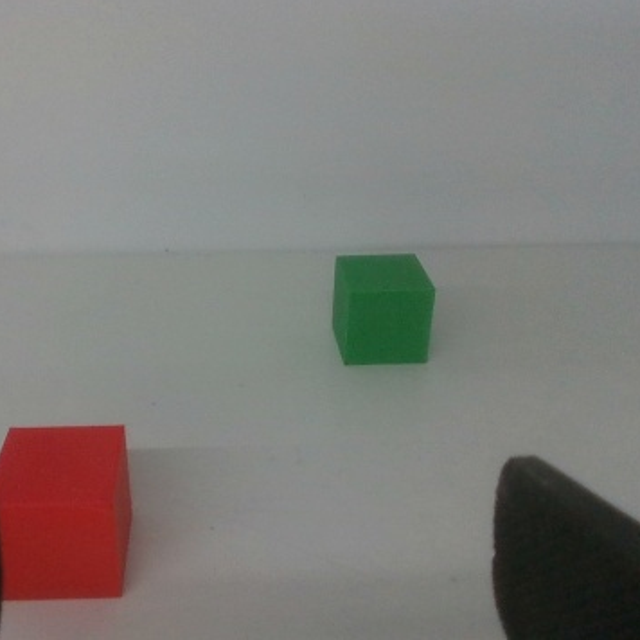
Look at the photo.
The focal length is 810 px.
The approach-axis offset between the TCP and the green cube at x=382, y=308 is 357mm.
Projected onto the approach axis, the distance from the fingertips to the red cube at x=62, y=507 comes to 172mm.
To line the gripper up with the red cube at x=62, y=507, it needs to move 65mm to the left.
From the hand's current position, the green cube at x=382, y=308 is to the right.
